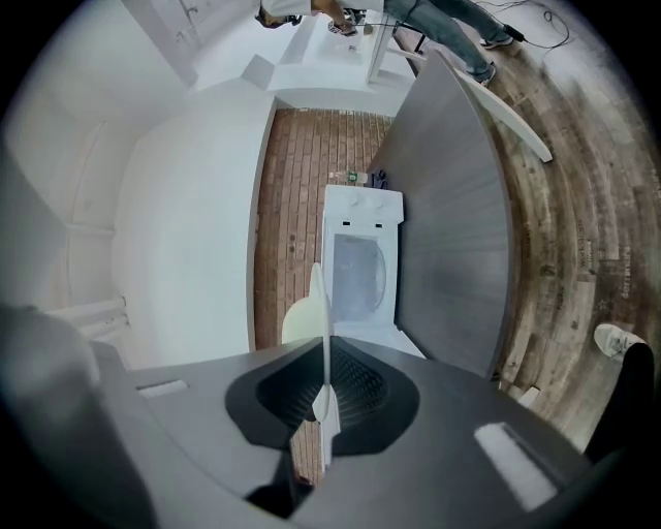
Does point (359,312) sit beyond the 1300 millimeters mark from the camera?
No
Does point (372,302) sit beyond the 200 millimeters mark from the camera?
Yes
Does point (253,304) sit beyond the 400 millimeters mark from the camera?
Yes
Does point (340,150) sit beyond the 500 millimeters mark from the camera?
Yes
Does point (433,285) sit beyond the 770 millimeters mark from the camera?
No
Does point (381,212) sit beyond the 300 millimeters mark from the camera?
Yes
